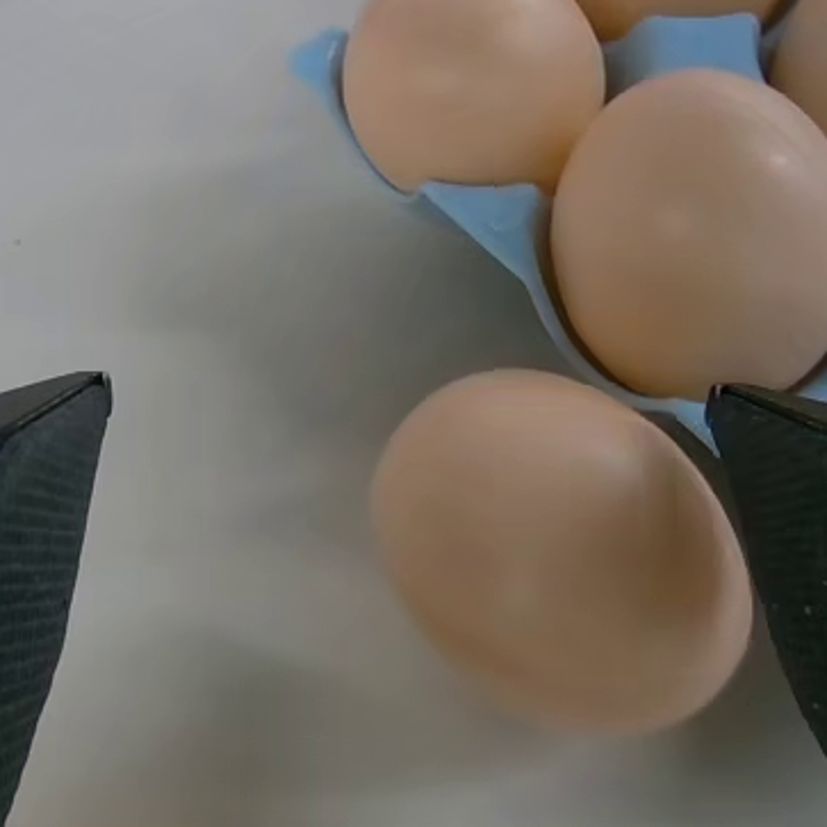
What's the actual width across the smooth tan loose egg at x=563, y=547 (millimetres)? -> Around 48 mm, I'd say.
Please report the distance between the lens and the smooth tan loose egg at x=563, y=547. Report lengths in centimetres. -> Around 9.6 cm.
